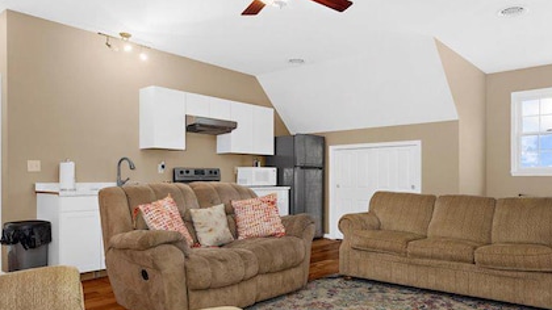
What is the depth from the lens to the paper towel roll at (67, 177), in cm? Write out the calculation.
Edges: (67, 160), (67, 189)
Real size across the view ≈ 29.9 cm
Size in pixels = 189 - 160 = 29 px
Focal length ≈ 430 px
Depth = focal length × real size / size in pixels = 430 × 29.9 / 29 = 443.3 cm
